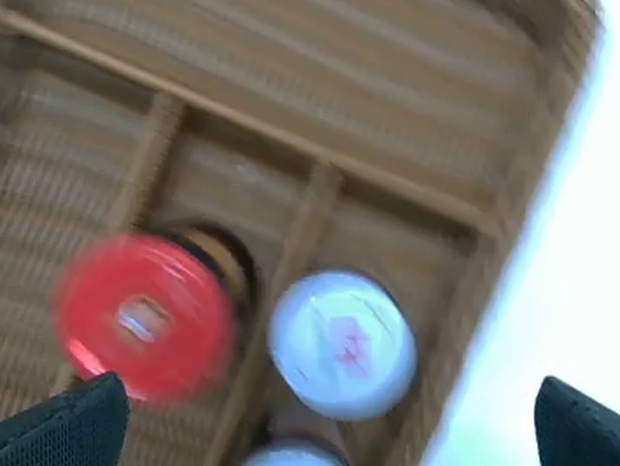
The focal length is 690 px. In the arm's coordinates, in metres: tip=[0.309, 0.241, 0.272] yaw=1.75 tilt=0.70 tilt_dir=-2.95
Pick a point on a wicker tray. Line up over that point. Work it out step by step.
Wicker tray: at (324, 69)
Spot straight below the gripper: (347, 285)
Gap right in the picture ≈ -0.016 m
Gap up in the picture ≈ 0.107 m
Picture right, in the arm's axes = (cos(yaw), sin(yaw)) = (cos(1.75), sin(1.75)) = (-0.178, 0.984)
Picture up, in the arm's axes = (-sin(yaw), cos(yaw)) = (-0.984, -0.178)
Move = gap right * picture right + gap up * picture up = -0.016 * (-0.178, 0.984) + 0.107 * (-0.984, -0.178) = (-0.102, -0.035) m
New position = tip + move = (0.309, 0.241) + (-0.102, -0.035) = (0.207, 0.206) m
Distance to move = sqrt((-0.102)^2 + (-0.035)^2) = 0.108 m
Already lined up (within 0.02 m)? 0.108 >= 0.02, so no
